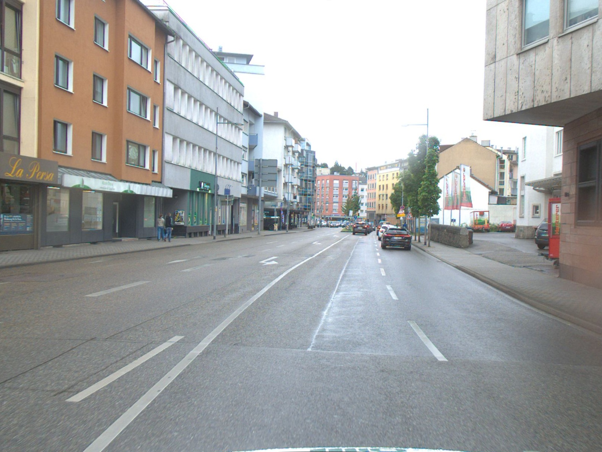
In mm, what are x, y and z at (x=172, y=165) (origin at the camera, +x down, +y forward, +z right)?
(-3972, 42129, -8814)

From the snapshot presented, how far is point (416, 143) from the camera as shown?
50.1m

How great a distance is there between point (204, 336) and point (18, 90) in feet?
65.6

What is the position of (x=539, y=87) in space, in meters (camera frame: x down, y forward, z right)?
(-3.46, 15.72, 6.27)

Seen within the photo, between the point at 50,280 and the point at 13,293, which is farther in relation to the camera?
the point at 50,280

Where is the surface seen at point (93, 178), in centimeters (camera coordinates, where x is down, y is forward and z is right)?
(-218, 2962, -994)

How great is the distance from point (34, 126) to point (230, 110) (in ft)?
113

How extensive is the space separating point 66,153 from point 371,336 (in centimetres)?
2347

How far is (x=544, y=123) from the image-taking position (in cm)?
1851

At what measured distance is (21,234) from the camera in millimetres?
24763

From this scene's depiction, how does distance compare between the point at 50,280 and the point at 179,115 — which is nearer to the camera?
the point at 50,280

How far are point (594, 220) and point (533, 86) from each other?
3923 mm

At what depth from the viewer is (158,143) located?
3970 cm

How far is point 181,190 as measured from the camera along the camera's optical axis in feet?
153

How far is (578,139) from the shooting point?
17467 millimetres

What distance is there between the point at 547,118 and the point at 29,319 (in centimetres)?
1466

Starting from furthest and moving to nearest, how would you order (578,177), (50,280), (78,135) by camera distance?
(78,135)
(578,177)
(50,280)

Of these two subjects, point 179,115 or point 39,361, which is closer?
point 39,361

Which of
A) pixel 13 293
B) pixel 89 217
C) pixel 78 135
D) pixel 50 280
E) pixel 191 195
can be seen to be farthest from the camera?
pixel 191 195

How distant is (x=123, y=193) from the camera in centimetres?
3223

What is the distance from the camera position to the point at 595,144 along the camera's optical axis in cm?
1606

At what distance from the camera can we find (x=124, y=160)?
109 ft

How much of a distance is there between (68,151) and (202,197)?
22.7m
